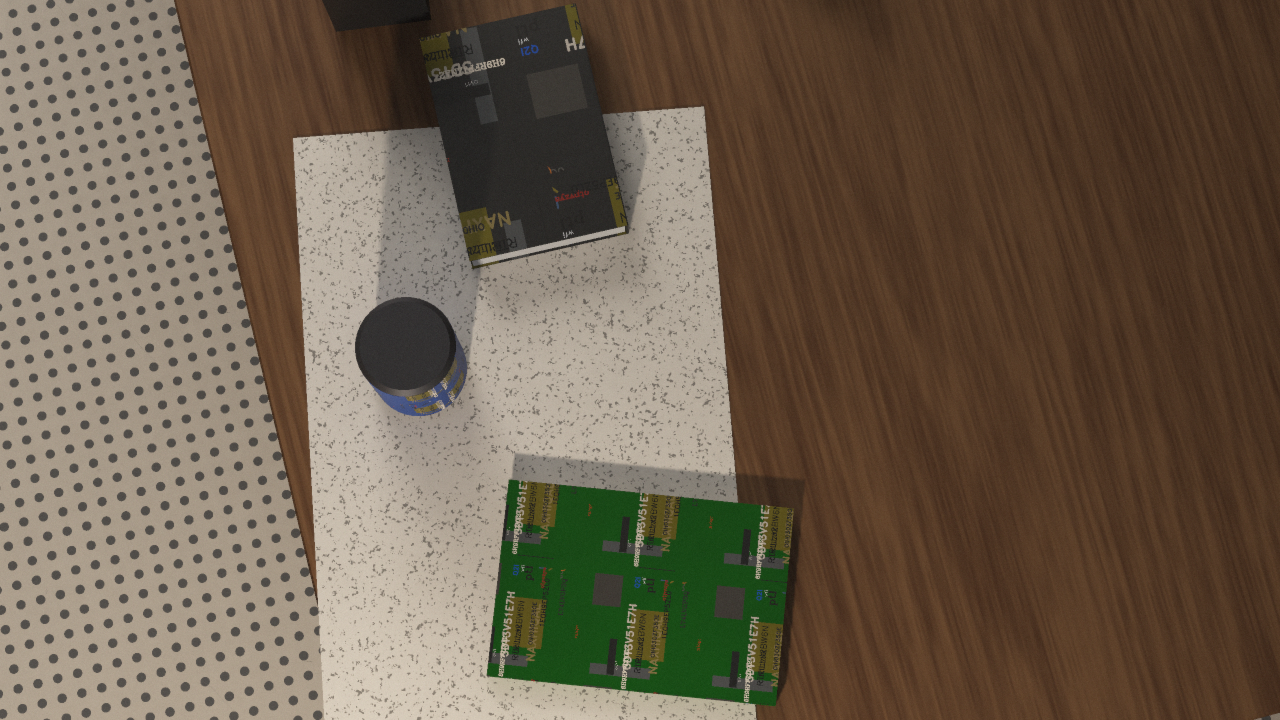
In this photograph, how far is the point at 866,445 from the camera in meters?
1.750

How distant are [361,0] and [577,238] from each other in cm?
24.7

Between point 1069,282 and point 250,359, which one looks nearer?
point 1069,282

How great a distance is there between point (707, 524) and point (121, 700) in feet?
2.924

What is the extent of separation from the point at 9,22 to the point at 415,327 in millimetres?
1036

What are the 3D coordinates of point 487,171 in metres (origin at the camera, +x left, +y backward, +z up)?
(0.118, -1.757, 0.146)

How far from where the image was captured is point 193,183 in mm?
2447

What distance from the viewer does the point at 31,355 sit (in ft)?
7.926

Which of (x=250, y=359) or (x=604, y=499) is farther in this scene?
(x=250, y=359)

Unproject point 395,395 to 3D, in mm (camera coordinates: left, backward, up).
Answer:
(178, -1650, -26)

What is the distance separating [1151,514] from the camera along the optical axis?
1.740 metres

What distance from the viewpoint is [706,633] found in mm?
1714

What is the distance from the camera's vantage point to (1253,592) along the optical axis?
5.676 ft

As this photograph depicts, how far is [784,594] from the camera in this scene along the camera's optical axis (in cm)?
171.9

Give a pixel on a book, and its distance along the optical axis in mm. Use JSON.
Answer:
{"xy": [524, 136], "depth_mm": 1761}

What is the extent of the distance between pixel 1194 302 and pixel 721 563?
424 millimetres

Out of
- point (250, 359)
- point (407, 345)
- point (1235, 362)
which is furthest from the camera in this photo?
point (250, 359)

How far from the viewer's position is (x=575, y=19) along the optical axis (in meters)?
1.777
